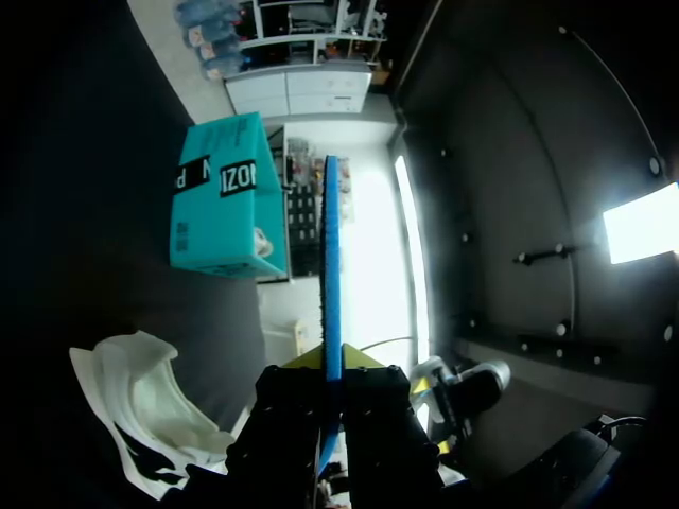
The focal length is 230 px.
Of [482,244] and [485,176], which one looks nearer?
[485,176]

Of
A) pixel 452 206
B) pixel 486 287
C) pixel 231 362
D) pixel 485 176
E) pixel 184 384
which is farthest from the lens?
pixel 452 206

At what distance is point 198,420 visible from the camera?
15.5 cm

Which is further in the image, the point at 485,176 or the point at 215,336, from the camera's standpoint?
the point at 485,176

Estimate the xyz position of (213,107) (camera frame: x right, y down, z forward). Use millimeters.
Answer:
(-1458, -1766, 1838)

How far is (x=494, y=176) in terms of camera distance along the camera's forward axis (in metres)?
2.146

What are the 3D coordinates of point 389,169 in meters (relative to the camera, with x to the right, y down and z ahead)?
(0.890, -1.619, 3.691)

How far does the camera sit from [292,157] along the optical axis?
126.97 inches

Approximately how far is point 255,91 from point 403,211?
2.957 metres

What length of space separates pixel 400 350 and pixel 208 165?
11.516ft

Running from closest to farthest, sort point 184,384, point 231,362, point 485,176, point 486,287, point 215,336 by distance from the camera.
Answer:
point 184,384, point 215,336, point 231,362, point 485,176, point 486,287

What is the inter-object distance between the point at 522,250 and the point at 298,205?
9.399 ft

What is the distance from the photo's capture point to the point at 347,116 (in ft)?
9.709

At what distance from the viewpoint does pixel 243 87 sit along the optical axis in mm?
2047

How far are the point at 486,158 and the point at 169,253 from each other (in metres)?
3.158

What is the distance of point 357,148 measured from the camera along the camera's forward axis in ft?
11.943

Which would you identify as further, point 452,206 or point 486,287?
point 452,206

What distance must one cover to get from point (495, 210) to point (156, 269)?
10.024 feet

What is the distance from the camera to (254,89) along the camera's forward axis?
2137 mm

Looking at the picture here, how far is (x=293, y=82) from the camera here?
2141 millimetres

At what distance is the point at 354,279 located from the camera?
326.7cm

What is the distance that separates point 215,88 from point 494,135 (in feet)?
11.102

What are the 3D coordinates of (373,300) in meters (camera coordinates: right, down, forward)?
(0.507, 0.603, 3.273)
